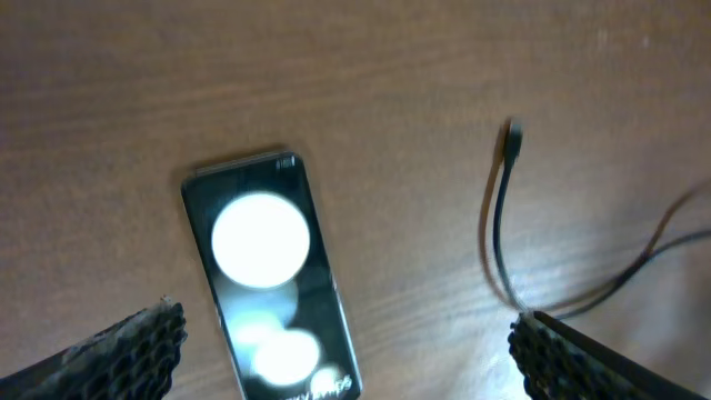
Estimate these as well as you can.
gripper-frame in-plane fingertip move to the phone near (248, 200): left 62 mm and down 20 mm
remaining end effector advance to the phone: 118 mm
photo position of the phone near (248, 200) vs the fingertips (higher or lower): higher
